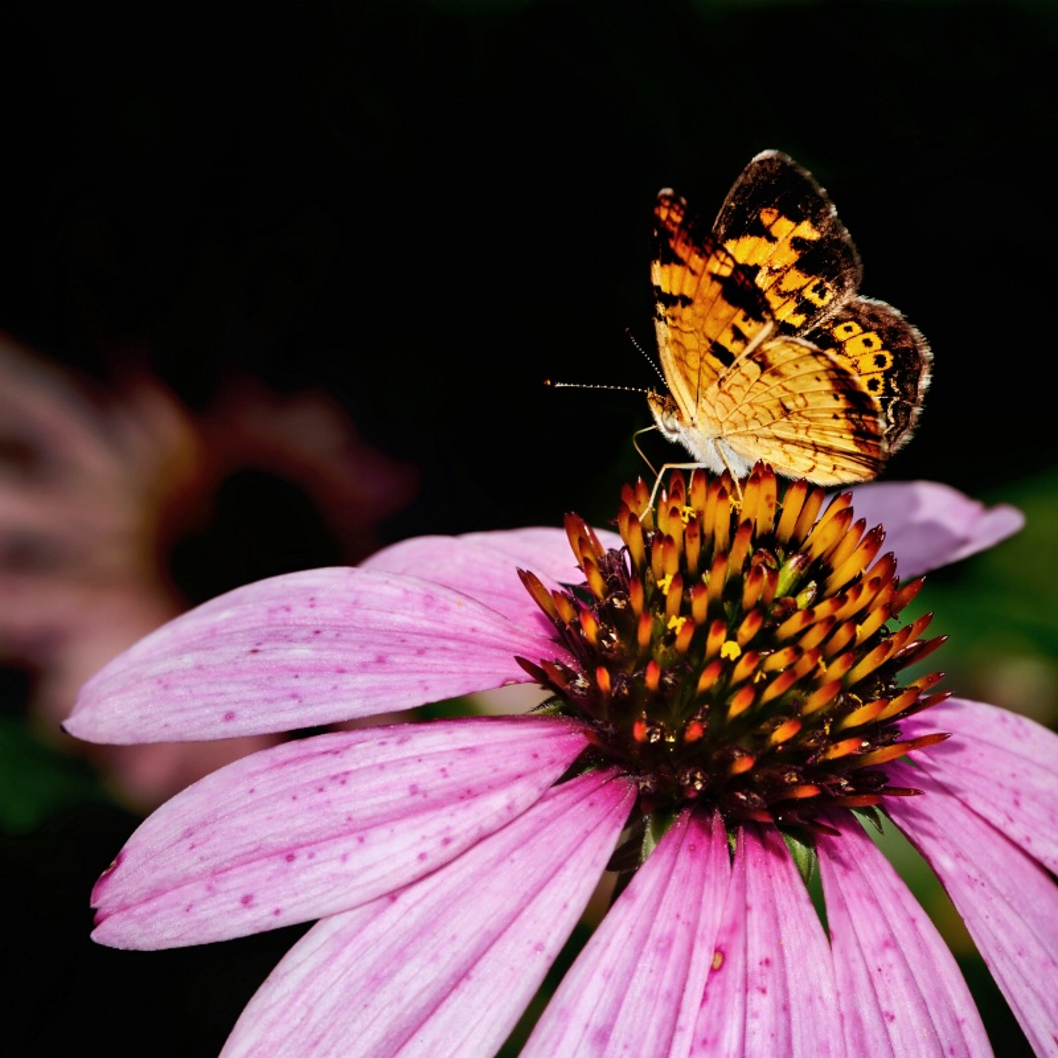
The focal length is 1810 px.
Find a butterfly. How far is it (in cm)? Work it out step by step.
Location: (779, 336)
Edges: (671, 191), (851, 482)
Size in the image = √((851 − 671)² + (482 − 191)²) = 342 px
True size ≈ 2.6 cm
Depth = focal length × true size / size in the image = 1810 × 2.6 / 342 = 13.8 cm
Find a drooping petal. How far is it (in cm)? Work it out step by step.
Location: (323, 828)
Edges: (97, 907), (581, 733)
Size in the image = √((581 − 97)² + (907 − 733)²) = 514 px
True size ≈ 3.3 cm
Depth = focal length × true size / size in the image = 1810 × 3.3 / 514 = 11.6 cm
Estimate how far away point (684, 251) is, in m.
0.132
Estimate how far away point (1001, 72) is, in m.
0.194
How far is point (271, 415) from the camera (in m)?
0.192
